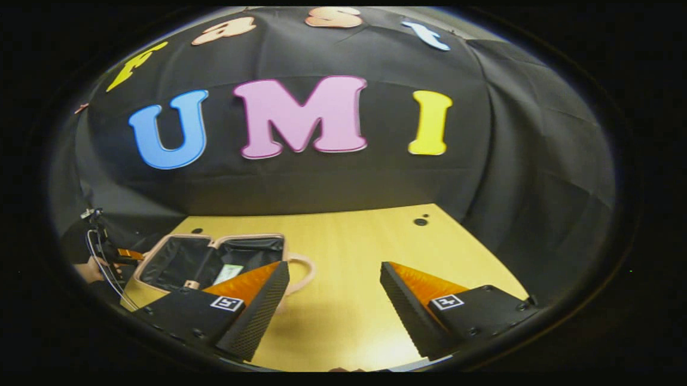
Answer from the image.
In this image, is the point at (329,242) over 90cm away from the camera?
no

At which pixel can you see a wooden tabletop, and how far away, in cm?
(352,255), 49.4cm

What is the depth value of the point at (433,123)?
54.3cm

